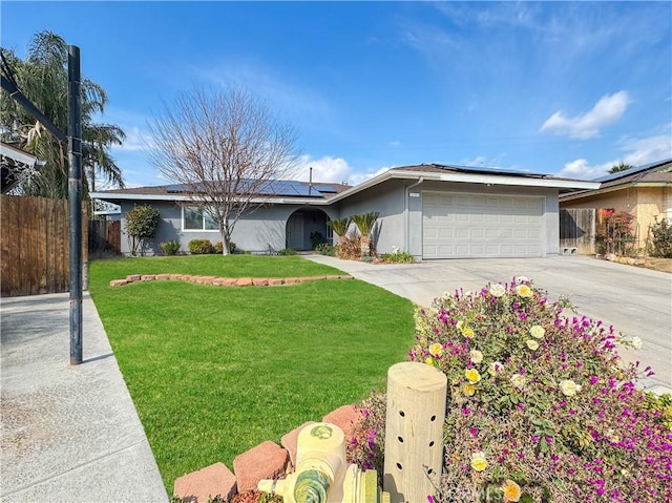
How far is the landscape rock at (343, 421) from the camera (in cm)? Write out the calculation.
Opposite edges: (324, 416), (351, 437)
Physical size ≈ 23.9 cm
Size in pixels = √((351 − 324)² + (437 − 416)²) = 34 px
Focal length ≈ 340 px
Depth = focal length × physical size / size in pixels = 340 × 23.9 / 34 = 239.0 cm
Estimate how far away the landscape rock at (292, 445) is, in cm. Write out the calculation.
Opposite edges: (313, 421), (292, 466)
Physical size ≈ 31.2 cm
Size in pixels = √((313 − 292)² + (466 − 421)²) = 50 px
Depth = focal length × physical size / size in pixels = 340 × 31.2 / 50 = 212.2 cm
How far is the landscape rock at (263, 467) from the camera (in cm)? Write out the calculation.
Opposite edges: (236, 480), (288, 452)
Physical size ≈ 32.8 cm
Size in pixels = √((288 − 236)² + (480 − 452)²) = 59 px
Depth = focal length × physical size / size in pixels = 340 × 32.8 / 59 = 189.0 cm
